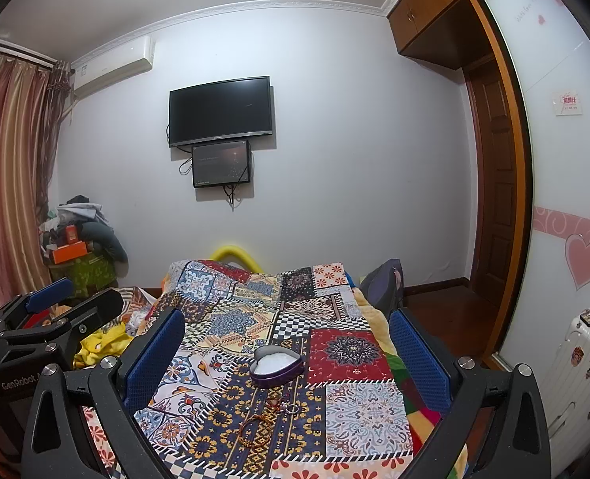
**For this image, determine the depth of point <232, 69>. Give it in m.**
1.42 meters.

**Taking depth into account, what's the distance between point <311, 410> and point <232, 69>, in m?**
1.93 meters.

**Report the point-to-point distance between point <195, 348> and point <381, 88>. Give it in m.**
1.95 meters.

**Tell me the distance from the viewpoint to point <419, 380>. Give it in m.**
0.08 meters.

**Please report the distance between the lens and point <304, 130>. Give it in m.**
1.56 meters.

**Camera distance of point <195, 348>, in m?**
0.48 meters.

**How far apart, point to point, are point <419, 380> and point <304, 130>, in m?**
1.68 meters.

